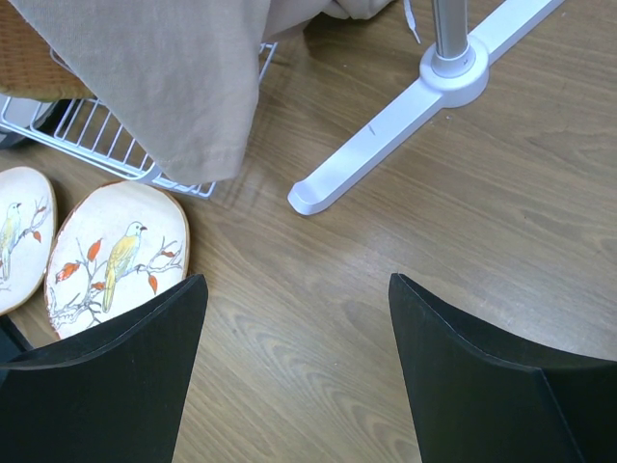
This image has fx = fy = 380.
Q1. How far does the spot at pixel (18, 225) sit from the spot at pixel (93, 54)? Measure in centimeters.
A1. 44.2 centimeters.

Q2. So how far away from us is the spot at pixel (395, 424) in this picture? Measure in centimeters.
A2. 30.0 centimeters.

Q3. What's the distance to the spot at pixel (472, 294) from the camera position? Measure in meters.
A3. 0.302 meters.

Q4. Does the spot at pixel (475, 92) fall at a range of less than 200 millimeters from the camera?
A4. No.

